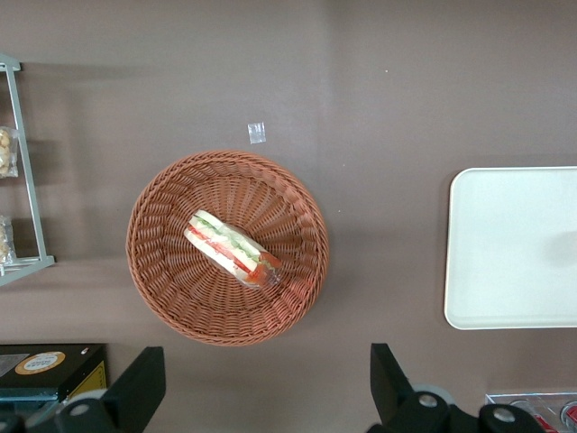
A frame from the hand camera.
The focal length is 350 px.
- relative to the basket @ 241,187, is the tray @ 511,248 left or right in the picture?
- right
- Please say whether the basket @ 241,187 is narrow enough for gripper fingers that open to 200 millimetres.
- no
